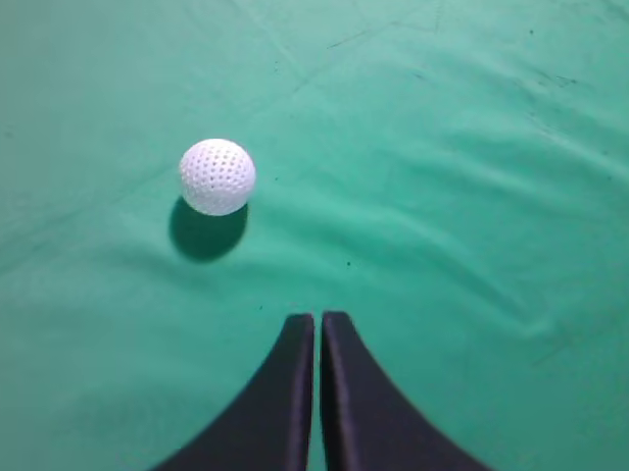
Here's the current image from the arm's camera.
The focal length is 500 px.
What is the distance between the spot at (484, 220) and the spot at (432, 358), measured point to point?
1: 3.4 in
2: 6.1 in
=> 1
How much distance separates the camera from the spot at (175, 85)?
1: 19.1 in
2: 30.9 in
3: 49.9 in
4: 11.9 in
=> 4
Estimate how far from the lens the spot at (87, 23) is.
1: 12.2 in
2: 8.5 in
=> 1
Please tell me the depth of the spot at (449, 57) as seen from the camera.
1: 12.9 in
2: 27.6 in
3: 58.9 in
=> 1
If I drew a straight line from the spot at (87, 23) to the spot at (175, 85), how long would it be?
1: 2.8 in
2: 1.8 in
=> 1
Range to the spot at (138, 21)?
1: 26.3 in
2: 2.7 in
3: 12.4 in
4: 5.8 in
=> 3
